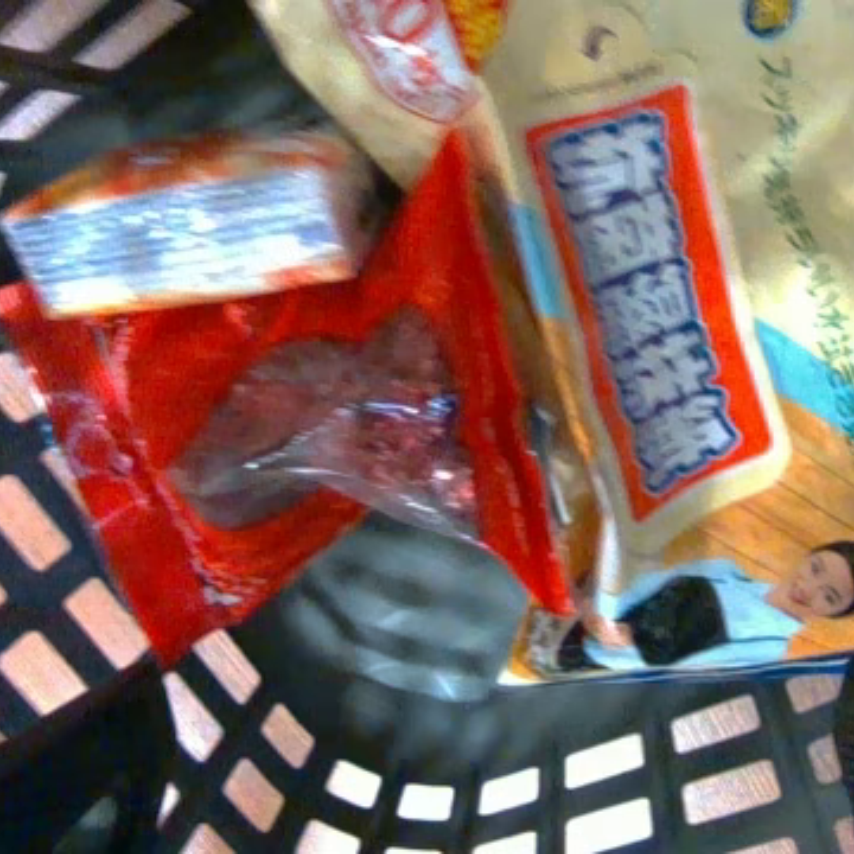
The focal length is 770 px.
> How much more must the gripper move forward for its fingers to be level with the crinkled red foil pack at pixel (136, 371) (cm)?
10.7 cm
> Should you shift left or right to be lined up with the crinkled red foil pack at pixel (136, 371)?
left
